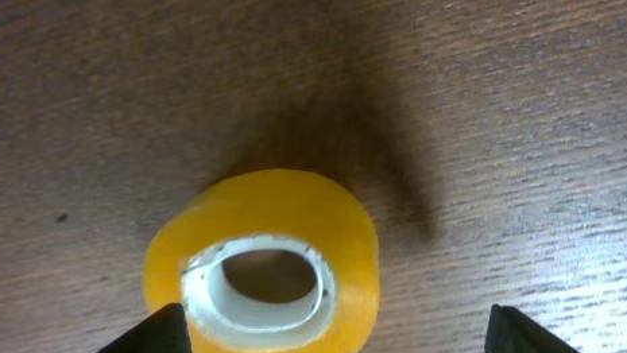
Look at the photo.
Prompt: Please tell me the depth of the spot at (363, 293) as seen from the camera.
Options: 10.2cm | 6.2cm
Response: 10.2cm

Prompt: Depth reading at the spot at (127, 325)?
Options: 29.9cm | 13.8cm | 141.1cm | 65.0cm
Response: 13.8cm

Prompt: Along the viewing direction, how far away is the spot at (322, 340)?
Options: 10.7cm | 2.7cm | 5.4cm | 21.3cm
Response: 10.7cm

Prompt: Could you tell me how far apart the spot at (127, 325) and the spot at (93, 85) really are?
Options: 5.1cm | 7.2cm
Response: 7.2cm

